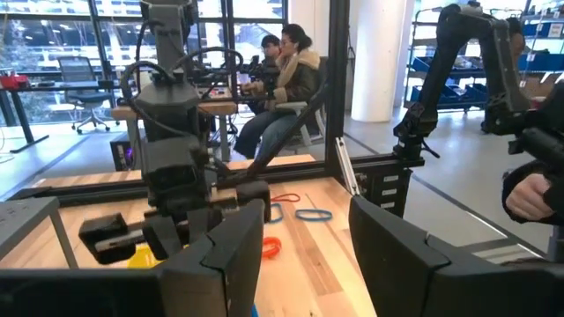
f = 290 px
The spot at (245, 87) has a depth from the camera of 7.5 feet.
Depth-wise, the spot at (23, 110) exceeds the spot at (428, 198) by 4.0 feet.
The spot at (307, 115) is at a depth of 2.2 feet.
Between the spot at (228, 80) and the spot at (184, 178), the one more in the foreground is the spot at (184, 178).
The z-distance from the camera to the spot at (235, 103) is 6.5 feet.
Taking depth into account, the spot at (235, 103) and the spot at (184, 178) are 5.8 feet apart.
